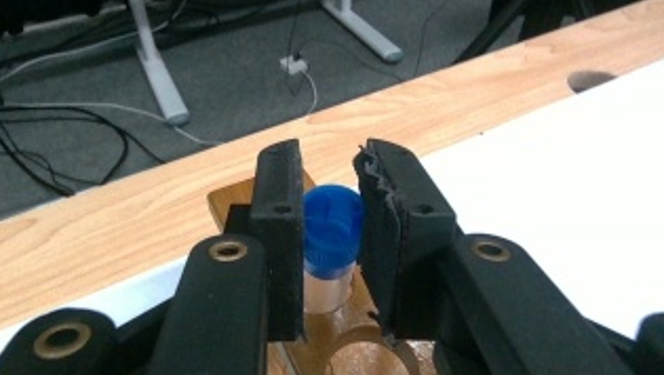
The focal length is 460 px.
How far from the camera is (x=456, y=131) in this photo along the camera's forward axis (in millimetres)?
349

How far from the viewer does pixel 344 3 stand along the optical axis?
1.69 m

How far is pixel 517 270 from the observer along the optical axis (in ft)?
0.23

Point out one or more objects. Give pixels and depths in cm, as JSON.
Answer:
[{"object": "blue-capped tube", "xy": [329, 247], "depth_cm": 9.1}]

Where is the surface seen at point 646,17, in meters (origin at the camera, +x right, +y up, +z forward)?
(0.315, 0.172, 0.482)

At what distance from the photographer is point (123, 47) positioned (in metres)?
1.60

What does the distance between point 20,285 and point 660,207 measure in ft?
1.19

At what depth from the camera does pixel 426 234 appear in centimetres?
7.7

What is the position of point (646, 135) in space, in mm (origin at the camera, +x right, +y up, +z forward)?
(206, 35, 319)

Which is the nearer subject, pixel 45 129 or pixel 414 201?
pixel 414 201

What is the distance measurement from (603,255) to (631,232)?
26 millimetres

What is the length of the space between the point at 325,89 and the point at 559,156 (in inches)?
46.39

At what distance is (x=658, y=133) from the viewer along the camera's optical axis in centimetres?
32.1

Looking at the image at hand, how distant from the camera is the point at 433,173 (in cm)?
28.7

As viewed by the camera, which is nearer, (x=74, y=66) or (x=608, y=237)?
(x=608, y=237)

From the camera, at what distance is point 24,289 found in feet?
0.78

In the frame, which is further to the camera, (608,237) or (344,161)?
(344,161)
